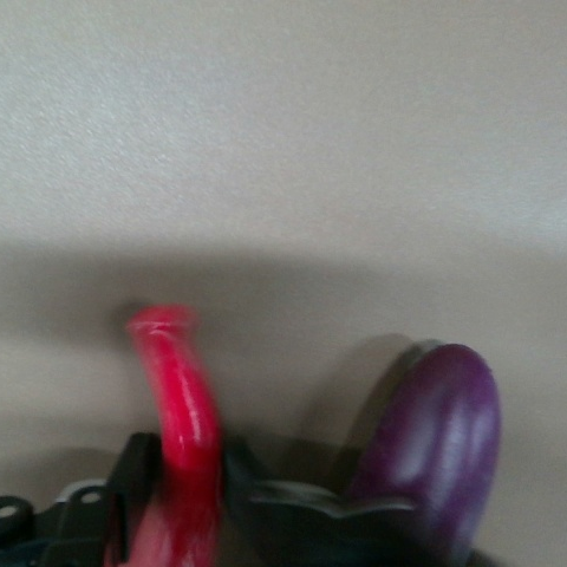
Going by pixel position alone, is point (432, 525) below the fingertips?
yes
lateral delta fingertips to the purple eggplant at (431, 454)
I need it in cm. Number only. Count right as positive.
7.2
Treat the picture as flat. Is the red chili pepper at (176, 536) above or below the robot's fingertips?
below
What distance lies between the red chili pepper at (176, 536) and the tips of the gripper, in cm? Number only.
3.1
